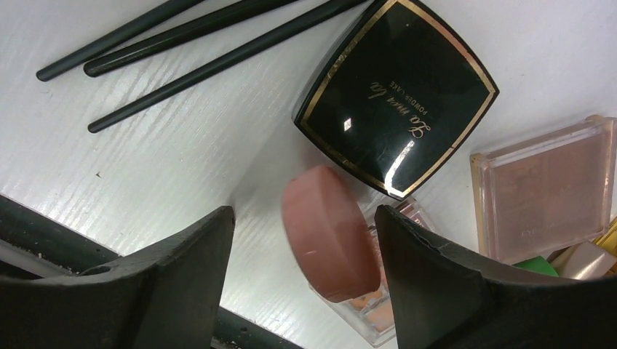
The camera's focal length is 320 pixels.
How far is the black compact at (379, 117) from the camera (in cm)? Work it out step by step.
Physical span ≈ 6.6 cm
Edge pixels: (340, 165), (452, 30)
Span in the image = √((452 − 340)² + (165 − 30)²) = 175 px
Depth = focal length × physical span ÷ span in the image = 320 × 6.6 ÷ 175 = 12.1 cm
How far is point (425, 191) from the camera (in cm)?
15.9
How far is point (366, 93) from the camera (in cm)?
12.1
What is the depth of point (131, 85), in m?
0.126
